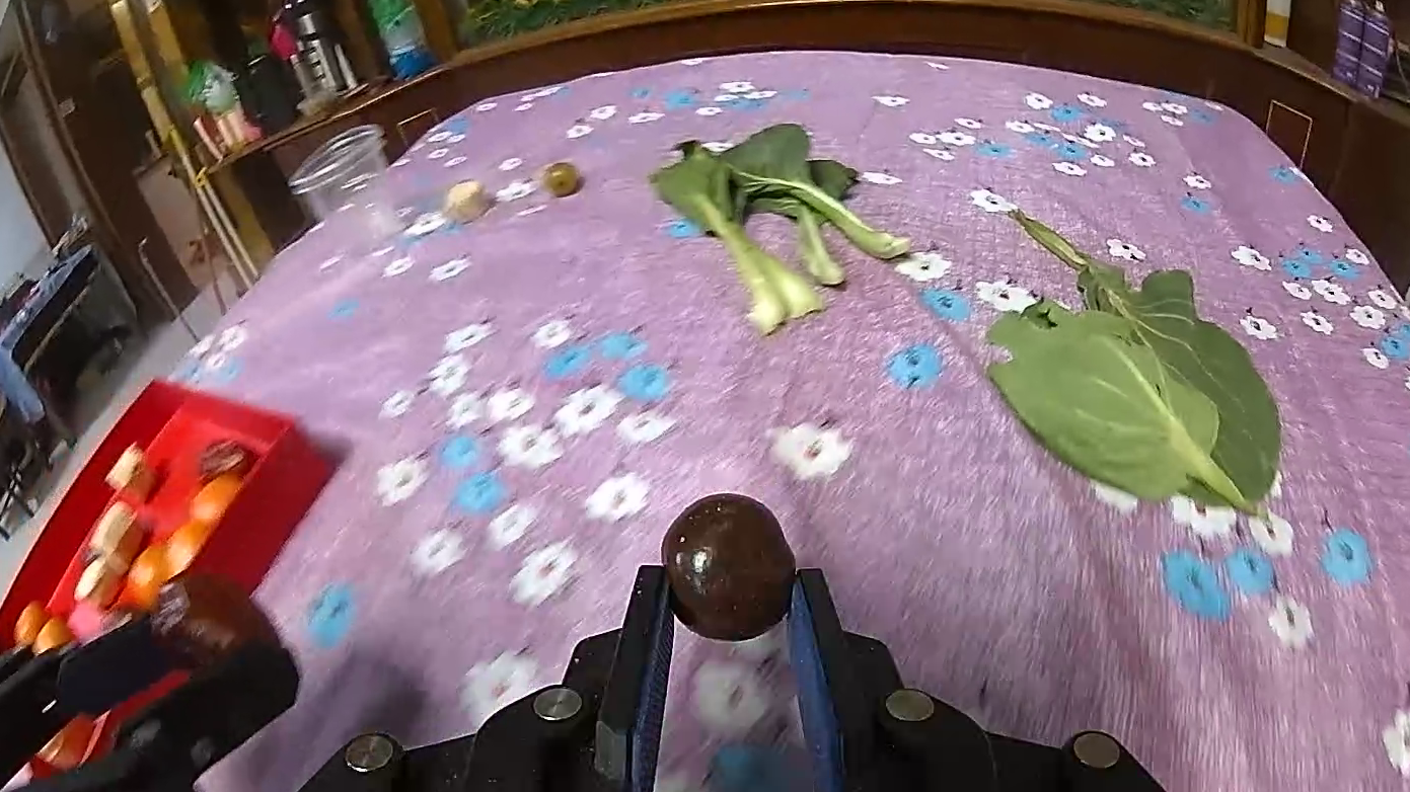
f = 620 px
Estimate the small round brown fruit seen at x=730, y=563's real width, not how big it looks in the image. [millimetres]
25 mm
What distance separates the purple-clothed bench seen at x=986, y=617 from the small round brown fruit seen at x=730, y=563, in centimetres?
9.2 cm
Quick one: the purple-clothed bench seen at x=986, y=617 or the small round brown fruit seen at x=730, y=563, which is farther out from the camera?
The purple-clothed bench
